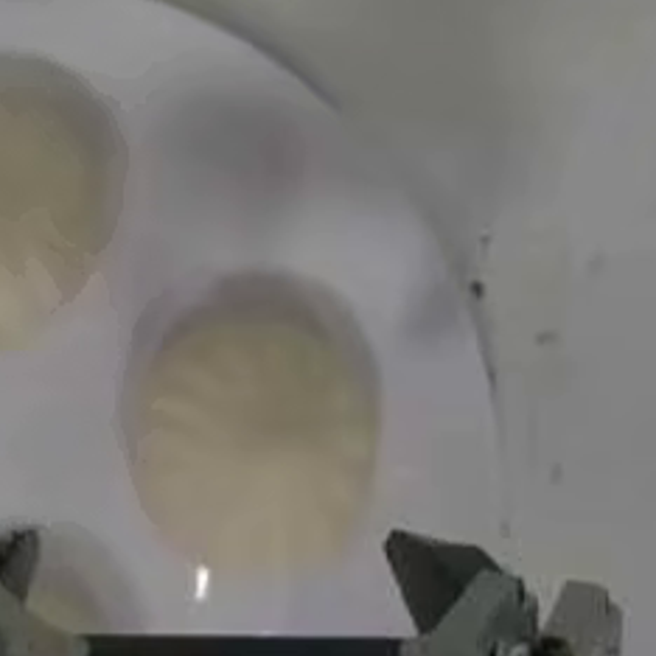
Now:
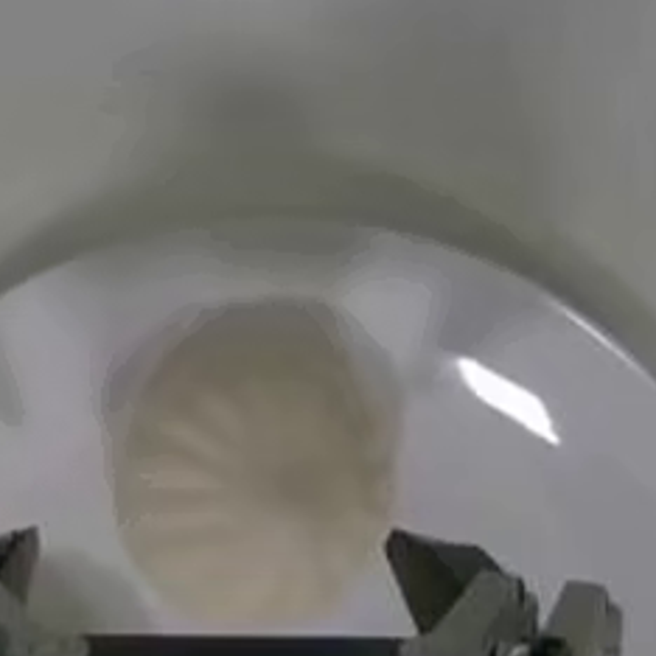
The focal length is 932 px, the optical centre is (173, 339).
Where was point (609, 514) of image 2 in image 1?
[326, 274]
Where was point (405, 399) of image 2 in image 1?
[128, 161]
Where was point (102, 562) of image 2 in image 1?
out of view
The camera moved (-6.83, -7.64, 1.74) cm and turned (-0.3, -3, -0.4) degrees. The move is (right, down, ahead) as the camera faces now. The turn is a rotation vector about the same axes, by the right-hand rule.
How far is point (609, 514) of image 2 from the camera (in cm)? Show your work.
Match in image 1: (326, 274)
Lens distortion: small
Corrected for the turn = (326, 274) rotated by (0.3, 3, 0.4) degrees = (377, 270)
Shift in y = 270 − 514 = -244 px
Pixels from centre = 270 − 339 = -69 px
Depth = (focal length × move down − pixels from centre × move ahead) ÷ shift = (932 × (-7.64) − (-69) × 1.74) ÷ (-244) = (-7120.48 − (-120.06)) ÷ (-244) = -7000.42 ÷ (-244) = 28.7 cm
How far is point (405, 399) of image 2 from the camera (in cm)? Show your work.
Match in image 1: (128, 161)
Lens distortion: small
Corrected for the turn = (128, 161) rotated by (0.3, 3, 0.4) degrees = (178, 156)
Shift in y = 156 − 399 = -243 px
Pixels from centre = 156 − 339 = -183 px
Depth = (focal length × move down − pixels from centre × move ahead) ÷ shift = (932 × (-7.64) − (-183) × 1.74) ÷ (-243) = (-7120.48 − (-318.42)) ÷ (-243) = -6802.06 ÷ (-243) = 28.0 cm
